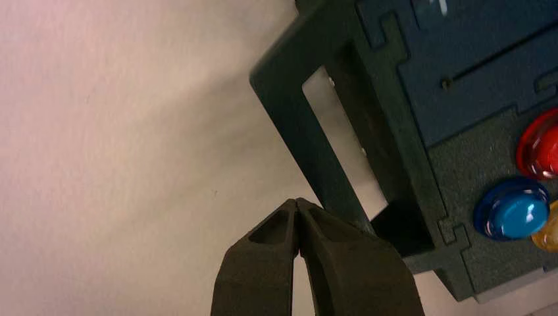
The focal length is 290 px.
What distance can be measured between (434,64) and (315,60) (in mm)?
44

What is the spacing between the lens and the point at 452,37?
0.325 feet

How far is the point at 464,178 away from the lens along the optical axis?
0.408 ft

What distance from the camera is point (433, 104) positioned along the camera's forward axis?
109mm

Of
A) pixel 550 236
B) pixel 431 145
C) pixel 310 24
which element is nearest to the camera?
pixel 310 24

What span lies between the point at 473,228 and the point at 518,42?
8.3 cm

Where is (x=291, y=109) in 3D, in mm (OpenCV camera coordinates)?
(5, -18, 105)

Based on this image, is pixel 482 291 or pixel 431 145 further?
pixel 482 291

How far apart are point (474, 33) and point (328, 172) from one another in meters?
0.072

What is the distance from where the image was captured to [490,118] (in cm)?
11.4

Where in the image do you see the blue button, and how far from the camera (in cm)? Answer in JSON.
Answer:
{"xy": [514, 209], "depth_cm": 12.2}

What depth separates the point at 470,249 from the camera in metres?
0.142

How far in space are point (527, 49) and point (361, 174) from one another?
13.0cm

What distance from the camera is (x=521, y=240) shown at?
0.468ft

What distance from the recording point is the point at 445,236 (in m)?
0.137

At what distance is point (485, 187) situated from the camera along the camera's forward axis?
12.7 centimetres

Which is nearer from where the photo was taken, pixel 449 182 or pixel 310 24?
pixel 310 24

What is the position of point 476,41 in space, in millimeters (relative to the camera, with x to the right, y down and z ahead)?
(71, -42, 100)
